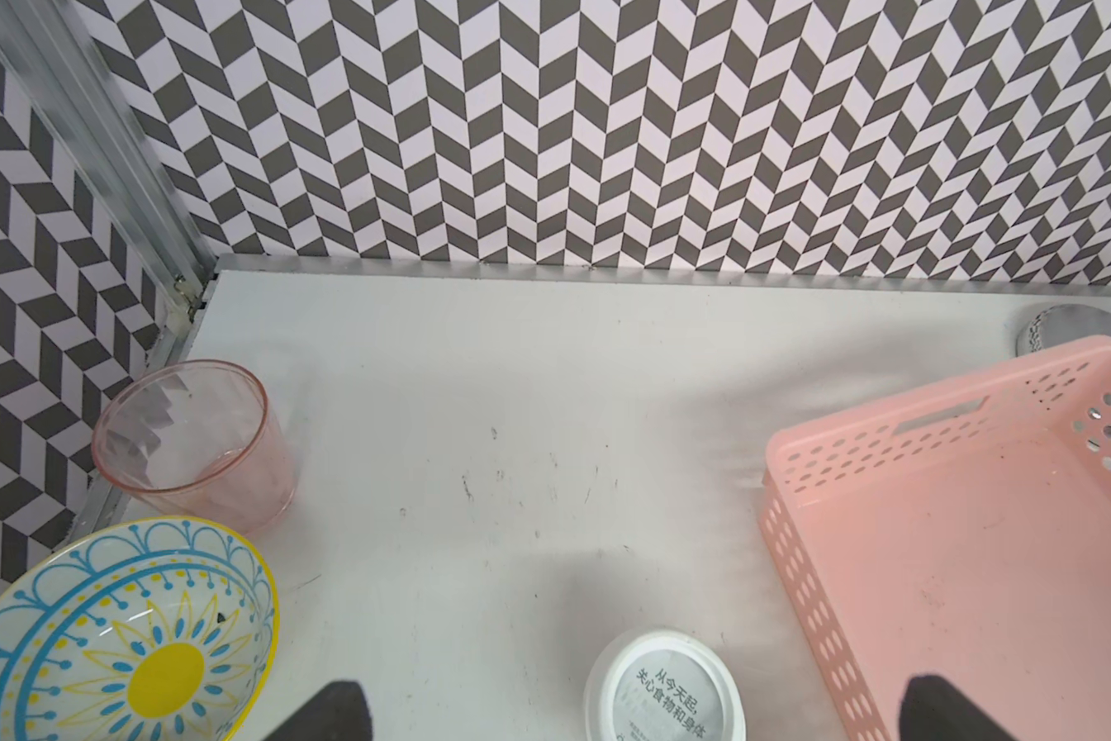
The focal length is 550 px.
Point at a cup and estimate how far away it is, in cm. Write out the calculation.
Location: (187, 439)
Endpoints: (180, 513), (220, 361)
Span in pixels = sqrt((220 - 180)**2 + (513 - 361)**2) = 157 px
Actual span ~ 8.3 cm
Distance from the camera = focal length * actual span / span in pixels = 550 * 8.3 / 157 = 29.1 cm
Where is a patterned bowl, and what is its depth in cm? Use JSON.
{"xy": [105, 674], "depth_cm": 26.7}
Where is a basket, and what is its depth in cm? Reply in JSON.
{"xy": [1018, 529], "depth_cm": 39.9}
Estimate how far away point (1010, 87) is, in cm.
42.2
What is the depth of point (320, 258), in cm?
47.4
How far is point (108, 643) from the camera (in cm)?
27.2
